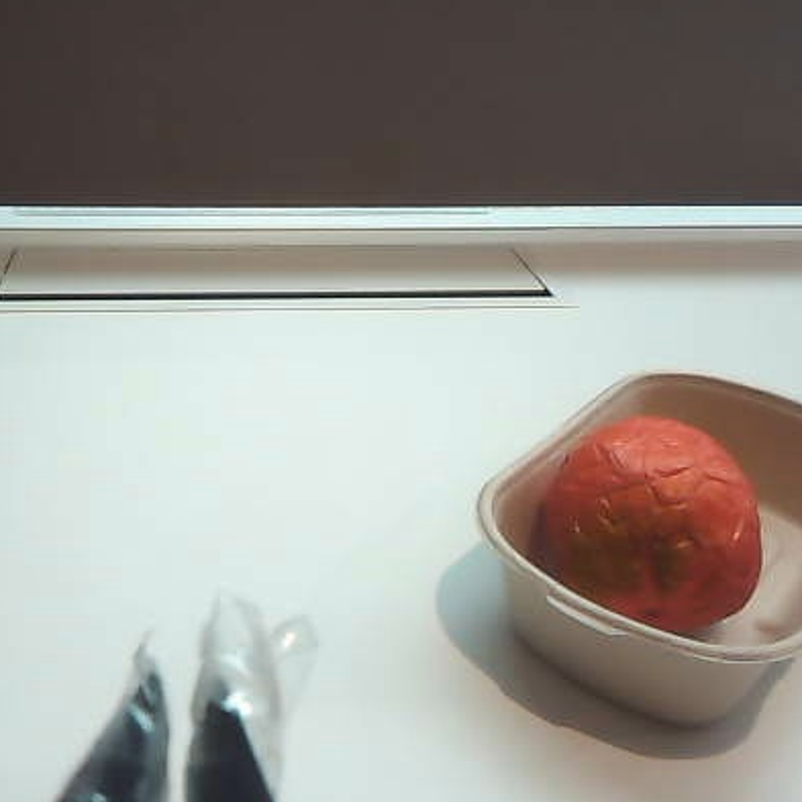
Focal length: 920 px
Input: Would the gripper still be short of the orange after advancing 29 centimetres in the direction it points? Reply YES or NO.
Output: NO
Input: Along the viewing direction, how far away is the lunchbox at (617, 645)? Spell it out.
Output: twenty-nine centimetres
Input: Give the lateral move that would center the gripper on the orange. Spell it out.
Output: right thirteen centimetres
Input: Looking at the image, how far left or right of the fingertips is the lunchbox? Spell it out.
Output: right twelve centimetres
